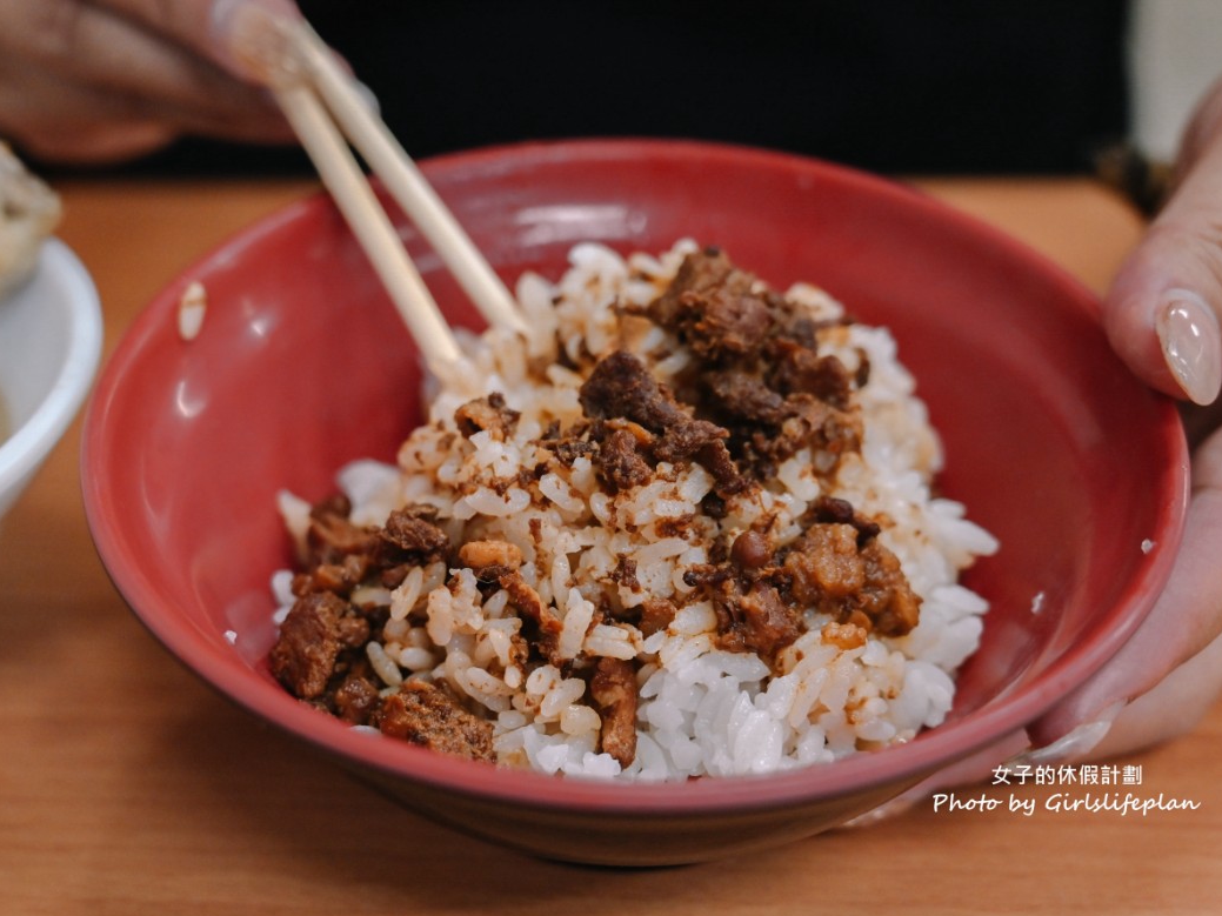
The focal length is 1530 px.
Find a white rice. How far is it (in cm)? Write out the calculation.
Location: (615, 527)
Edges: (280, 496), (981, 626)
Span in the image = √((981 − 280)² + (626 − 496)²) = 713 px
True span ≈ 8.7 cm
Depth = focal length × true span ÷ span in the image = 1530 × 8.7 ÷ 713 = 18.7 cm
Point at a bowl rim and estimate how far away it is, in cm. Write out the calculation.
Location: (585, 789)
Edges: (88, 517), (1166, 572)
Span in the image = √((1166 − 88)² + (572 − 517)²) = 1079 px
True span ≈ 11.0 cm
Depth = focal length × true span ÷ span in the image = 1530 × 11.0 ÷ 1079 = 15.6 cm
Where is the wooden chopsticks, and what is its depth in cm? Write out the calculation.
Location: (344, 179)
Edges: (258, 8), (468, 380)
Span in the image = √((468 − 258)² + (380 − 8)²) = 427 px
True span ≈ 6.2 cm
Depth = focal length × true span ÷ span in the image = 1530 × 6.2 ÷ 427 = 22.2 cm
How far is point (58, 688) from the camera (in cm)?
21.2
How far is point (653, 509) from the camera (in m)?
0.183
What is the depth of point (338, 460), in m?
0.225
